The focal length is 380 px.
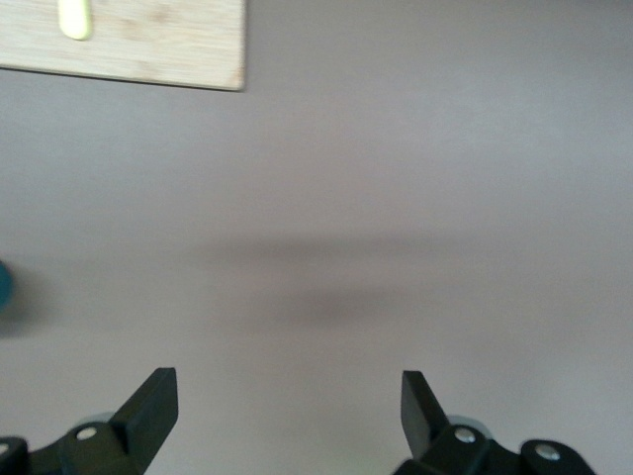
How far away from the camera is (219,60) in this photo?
16.31 inches

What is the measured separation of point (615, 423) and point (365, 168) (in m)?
0.668

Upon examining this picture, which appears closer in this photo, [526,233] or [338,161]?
[338,161]

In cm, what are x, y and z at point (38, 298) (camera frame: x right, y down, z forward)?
(-31.9, 6.7, 43.1)

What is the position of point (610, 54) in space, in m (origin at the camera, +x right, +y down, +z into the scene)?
(0.410, -0.259, 0.534)

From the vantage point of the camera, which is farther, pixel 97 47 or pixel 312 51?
pixel 312 51

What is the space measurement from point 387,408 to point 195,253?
1.179 feet

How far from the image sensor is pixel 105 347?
0.458 meters

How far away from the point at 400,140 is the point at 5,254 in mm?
476

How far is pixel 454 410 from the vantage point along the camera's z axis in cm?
59.8

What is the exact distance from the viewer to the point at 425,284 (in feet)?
1.773

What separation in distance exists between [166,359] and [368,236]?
301mm

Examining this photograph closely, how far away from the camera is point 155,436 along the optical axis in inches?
5.14

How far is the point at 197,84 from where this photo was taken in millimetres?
417

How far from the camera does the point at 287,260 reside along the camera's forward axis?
0.488 meters

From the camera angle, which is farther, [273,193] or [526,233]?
[526,233]

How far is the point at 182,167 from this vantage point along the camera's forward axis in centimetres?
43.8

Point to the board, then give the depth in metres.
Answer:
(149,45), 0.398 metres
